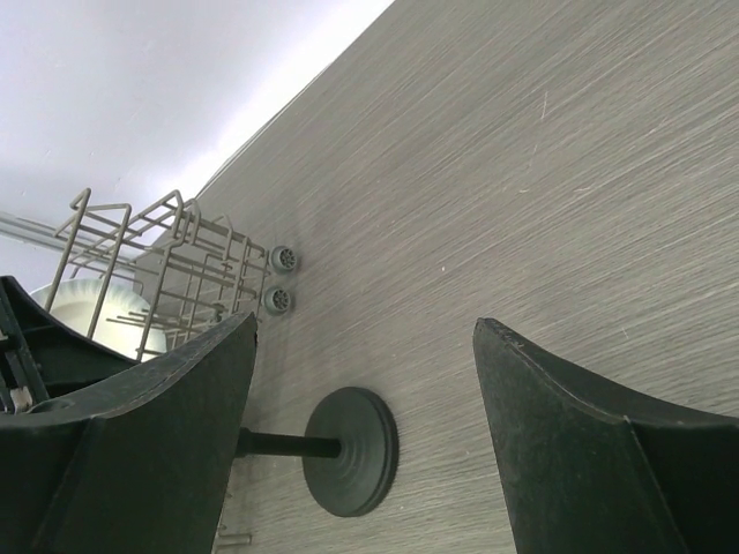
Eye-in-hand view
From the camera's point of view, is the spot at (371, 450) more than 1000 millimetres away? True or false?

false

Okay, the spot at (112, 417) versus the spot at (467, 223): which one's closer to the camera?

Between the spot at (112, 417) and the spot at (467, 223), the one that comes first in depth is the spot at (112, 417).

How far is the spot at (50, 45) from me, looking through this camera?

Seen from the camera, the spot at (50, 45) lies at a depth of 632 millimetres.

nearer the camera? the spot at (61, 341) or the spot at (192, 451)

Of the spot at (61, 341) and the spot at (192, 451), nearest the camera position is the spot at (192, 451).

what is distance of the spot at (326, 36) to the camera

The z-distance from the camera to the spot at (326, 36) is 682 millimetres.

